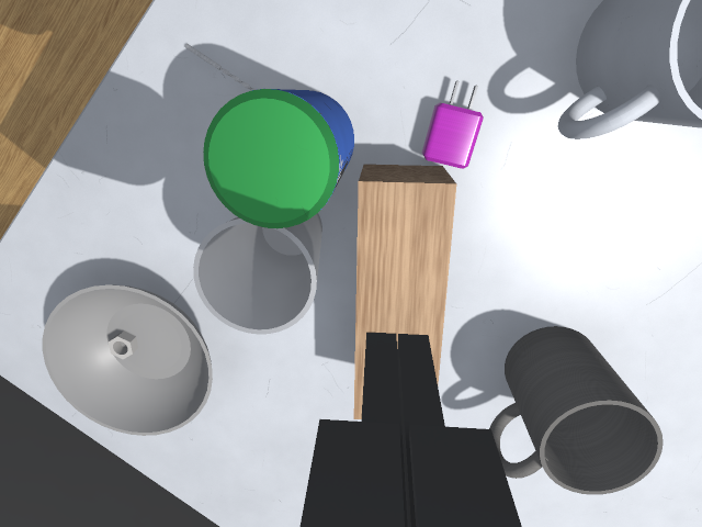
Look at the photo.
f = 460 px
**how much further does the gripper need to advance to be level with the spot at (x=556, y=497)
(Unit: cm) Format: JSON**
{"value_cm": 17.6}

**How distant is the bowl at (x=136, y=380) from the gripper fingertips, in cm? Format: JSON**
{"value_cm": 31.6}

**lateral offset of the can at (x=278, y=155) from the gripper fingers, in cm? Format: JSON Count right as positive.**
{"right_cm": -5.5}

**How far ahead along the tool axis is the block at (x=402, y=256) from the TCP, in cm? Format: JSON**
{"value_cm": 11.4}

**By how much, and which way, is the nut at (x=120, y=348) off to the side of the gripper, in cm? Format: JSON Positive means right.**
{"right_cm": -22.6}

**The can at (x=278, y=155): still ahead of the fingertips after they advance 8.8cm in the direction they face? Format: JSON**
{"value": false}

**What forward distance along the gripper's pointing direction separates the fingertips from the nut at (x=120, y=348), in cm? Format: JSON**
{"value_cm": 17.5}

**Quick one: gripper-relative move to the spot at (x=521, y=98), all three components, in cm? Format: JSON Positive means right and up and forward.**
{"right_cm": 8.7, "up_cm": 8.6, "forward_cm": 18.5}

